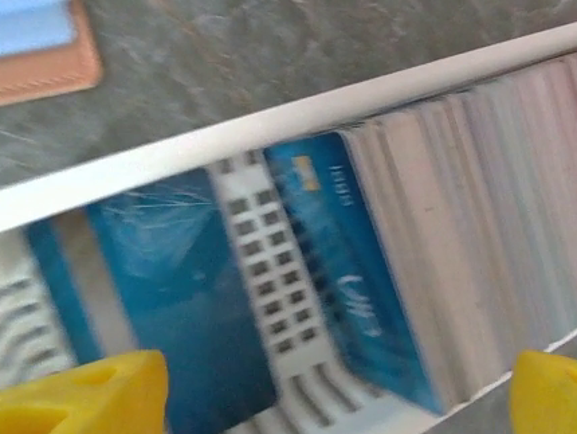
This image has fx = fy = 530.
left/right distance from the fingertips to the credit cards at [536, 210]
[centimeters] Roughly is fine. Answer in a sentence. The left/right displacement of the credit cards at [536, 210] relative to the tool tip is 6 cm to the right.
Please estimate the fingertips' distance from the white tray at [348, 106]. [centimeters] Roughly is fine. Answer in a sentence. From the end effector fingertips to the white tray at [348, 106] it is 8 cm.
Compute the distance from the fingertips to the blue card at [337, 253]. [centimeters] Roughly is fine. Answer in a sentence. The distance separating the blue card at [337, 253] from the fingertips is 7 cm.
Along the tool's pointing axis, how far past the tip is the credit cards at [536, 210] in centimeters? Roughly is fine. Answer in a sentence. The forward offset of the credit cards at [536, 210] from the gripper's fingertips along the approach axis is 7 cm.
